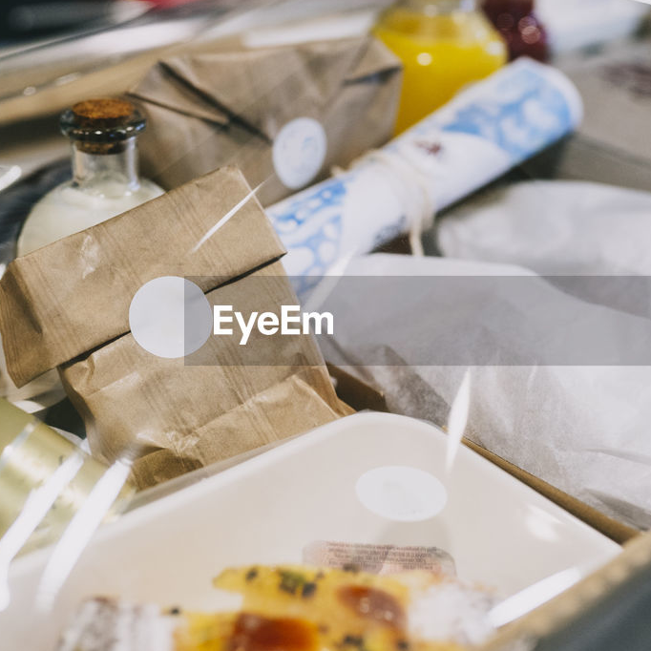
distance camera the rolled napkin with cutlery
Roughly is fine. about 496 mm
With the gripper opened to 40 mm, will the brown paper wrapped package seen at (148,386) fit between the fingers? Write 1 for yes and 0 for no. 0
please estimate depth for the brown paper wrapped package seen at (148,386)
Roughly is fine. about 390 mm
